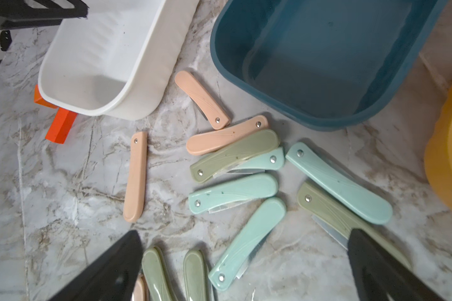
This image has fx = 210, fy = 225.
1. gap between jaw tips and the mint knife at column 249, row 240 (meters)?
0.118 meters
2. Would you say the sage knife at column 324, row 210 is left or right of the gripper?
right
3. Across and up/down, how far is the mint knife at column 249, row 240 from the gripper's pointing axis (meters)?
0.002 meters right, 0.096 meters down
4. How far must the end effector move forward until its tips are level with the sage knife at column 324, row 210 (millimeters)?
73 millimeters
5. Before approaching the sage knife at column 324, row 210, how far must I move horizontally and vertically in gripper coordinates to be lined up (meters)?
0.068 meters right, 0.063 meters down
